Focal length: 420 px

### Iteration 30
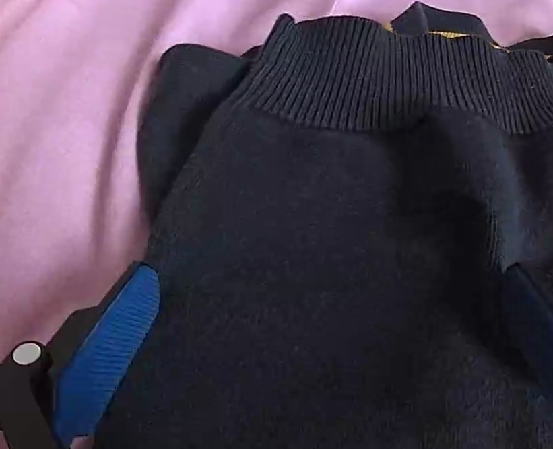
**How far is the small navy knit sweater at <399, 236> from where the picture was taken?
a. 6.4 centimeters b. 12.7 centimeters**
b

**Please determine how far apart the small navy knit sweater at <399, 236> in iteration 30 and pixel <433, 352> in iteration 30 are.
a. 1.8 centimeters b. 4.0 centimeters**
b

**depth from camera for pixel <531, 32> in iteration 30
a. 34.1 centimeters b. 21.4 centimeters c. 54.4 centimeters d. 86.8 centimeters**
b


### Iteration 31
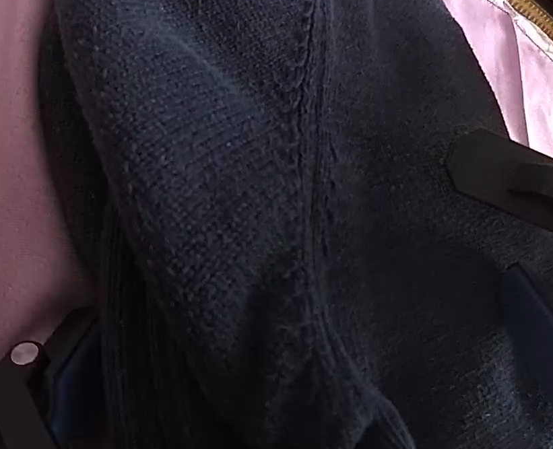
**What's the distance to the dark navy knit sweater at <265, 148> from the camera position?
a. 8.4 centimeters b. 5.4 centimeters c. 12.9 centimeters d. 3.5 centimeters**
a

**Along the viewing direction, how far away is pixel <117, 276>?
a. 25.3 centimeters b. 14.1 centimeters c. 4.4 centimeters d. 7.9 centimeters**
d

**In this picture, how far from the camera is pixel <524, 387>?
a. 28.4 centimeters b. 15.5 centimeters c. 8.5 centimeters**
c


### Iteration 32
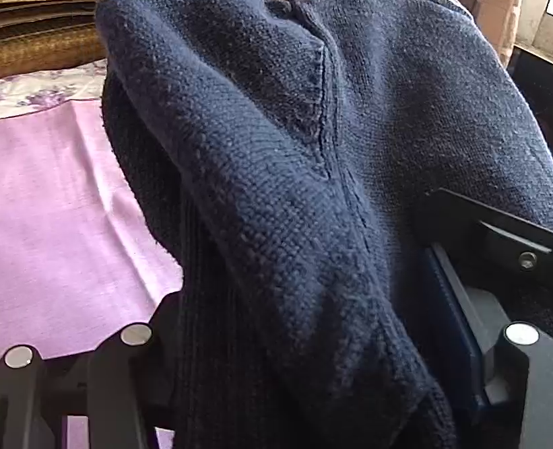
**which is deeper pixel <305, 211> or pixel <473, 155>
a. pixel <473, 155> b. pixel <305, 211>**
a

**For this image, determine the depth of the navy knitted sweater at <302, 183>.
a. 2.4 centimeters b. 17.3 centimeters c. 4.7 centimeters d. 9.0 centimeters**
d

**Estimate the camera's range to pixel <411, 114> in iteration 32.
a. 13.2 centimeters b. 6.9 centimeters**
a

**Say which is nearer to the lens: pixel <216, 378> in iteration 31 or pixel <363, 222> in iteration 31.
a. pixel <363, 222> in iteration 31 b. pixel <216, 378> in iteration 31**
b

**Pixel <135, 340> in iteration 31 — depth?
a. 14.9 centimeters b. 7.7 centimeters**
b

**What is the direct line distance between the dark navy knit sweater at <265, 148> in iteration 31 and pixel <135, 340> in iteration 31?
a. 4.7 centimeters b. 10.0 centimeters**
a

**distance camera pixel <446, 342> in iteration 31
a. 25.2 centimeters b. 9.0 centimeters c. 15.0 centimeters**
b

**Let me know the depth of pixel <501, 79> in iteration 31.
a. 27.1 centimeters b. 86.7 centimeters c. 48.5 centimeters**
a

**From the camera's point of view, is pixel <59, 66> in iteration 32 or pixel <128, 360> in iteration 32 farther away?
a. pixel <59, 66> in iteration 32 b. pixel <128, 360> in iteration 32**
a

